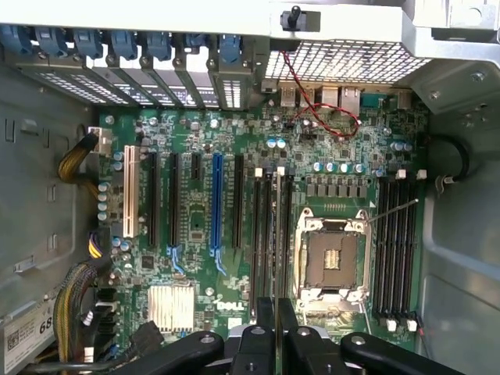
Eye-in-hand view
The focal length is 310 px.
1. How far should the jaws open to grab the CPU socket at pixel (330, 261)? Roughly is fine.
8cm
